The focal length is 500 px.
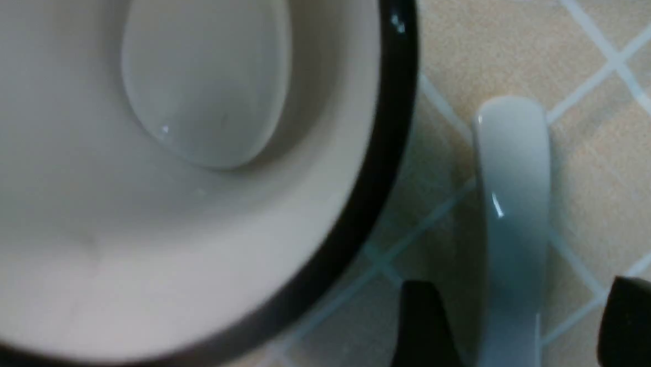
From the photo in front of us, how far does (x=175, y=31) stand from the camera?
122mm

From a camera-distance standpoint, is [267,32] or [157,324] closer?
[157,324]

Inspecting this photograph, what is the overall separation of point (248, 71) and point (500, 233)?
0.077m

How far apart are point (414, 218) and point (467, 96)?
0.035 meters

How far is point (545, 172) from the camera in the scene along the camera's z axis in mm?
131

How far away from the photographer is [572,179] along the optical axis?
0.134 meters

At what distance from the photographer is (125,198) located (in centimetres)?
10.4

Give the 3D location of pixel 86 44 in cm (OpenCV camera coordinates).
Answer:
(-5.4, -3.1, 11.5)

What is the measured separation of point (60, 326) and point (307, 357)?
88 mm

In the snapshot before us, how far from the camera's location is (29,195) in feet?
0.291

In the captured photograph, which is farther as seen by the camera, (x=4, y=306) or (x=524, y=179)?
(x=524, y=179)

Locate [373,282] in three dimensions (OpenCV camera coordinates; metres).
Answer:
(0.013, 0.028, 0.141)

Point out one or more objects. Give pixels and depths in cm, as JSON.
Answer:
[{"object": "handle", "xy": [513, 200], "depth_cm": 13.1}]

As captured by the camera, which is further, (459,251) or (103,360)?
(459,251)

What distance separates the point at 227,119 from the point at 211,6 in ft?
0.088

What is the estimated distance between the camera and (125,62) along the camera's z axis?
0.123 meters

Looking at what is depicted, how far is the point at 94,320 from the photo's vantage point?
0.234 ft

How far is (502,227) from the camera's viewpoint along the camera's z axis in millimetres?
132
